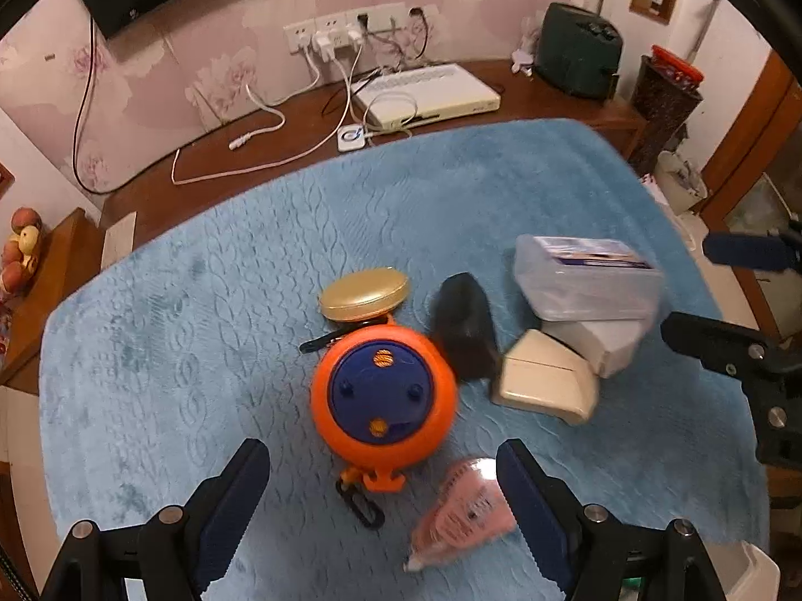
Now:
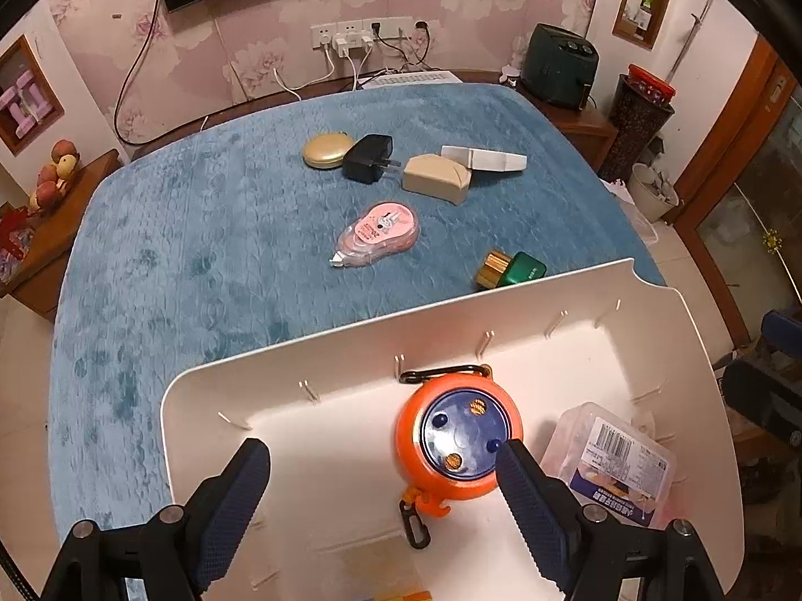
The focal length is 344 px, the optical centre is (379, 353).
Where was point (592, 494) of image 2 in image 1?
out of view
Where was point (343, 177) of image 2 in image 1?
hidden
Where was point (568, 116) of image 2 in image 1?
[593, 108]
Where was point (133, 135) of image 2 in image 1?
[99, 183]
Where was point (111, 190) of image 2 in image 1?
[59, 345]
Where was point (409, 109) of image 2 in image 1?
[468, 191]
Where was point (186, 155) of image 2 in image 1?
[137, 297]
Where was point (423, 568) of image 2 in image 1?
out of view
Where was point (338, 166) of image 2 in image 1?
hidden
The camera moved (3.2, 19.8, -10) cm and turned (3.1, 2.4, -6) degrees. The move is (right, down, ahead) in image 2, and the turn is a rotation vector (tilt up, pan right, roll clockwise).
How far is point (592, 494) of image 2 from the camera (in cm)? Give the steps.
In image 1: out of view, so can't triangulate
Estimated depth ≈ 14.7 cm
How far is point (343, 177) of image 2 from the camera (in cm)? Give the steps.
In image 1: hidden, so can't triangulate
Estimated depth ≈ 30.1 cm
